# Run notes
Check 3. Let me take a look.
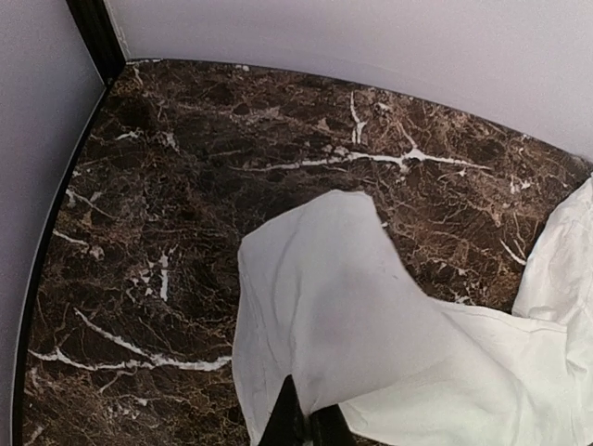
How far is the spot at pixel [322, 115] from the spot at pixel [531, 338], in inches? 13.1
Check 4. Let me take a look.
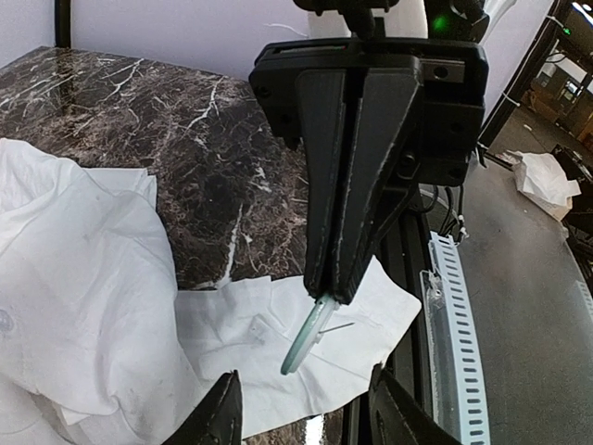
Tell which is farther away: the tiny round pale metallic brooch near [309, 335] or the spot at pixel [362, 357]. spot at pixel [362, 357]
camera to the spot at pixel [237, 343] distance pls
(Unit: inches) 8.4
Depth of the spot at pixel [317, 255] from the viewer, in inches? 3.9
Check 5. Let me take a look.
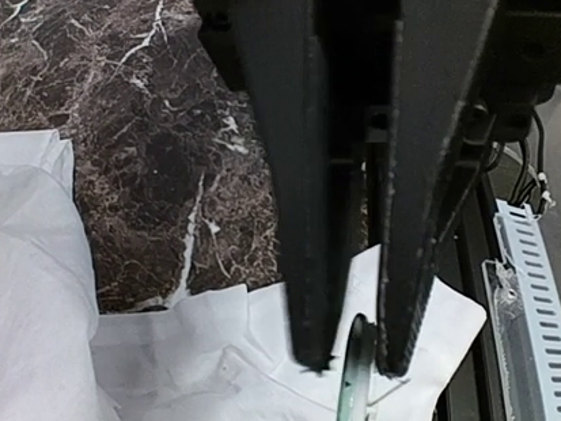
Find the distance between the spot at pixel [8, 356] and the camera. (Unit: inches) 5.8
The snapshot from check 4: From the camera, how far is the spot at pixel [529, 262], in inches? 16.2
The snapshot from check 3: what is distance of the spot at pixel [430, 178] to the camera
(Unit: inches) 12.1
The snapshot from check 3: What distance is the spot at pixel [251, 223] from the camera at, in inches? 10.8
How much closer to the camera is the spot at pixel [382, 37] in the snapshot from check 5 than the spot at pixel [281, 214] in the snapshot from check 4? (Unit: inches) 9.3
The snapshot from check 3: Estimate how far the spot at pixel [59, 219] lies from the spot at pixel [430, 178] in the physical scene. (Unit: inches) 14.9
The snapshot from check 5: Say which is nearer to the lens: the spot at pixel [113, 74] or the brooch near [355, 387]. brooch near [355, 387]
